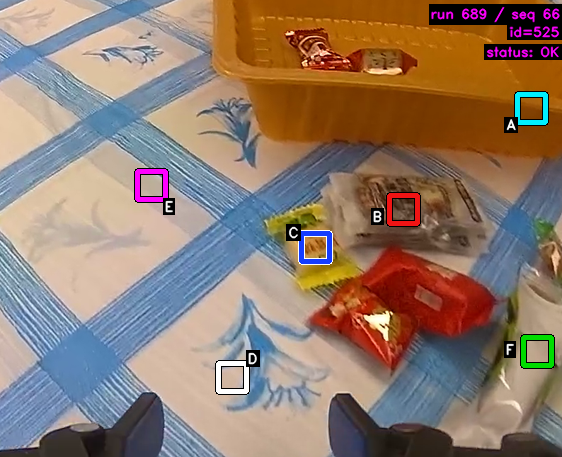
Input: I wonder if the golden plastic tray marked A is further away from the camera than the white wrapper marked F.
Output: Yes.
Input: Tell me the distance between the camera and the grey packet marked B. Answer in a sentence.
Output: The camera is 26.2 cm from the grey packet marked B.
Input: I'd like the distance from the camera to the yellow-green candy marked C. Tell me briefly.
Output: Close to 25.1 cm.
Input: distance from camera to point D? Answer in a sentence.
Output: Its depth is about 21.6 cm.
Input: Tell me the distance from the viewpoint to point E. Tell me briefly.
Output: About 28.4 cm from the camera.
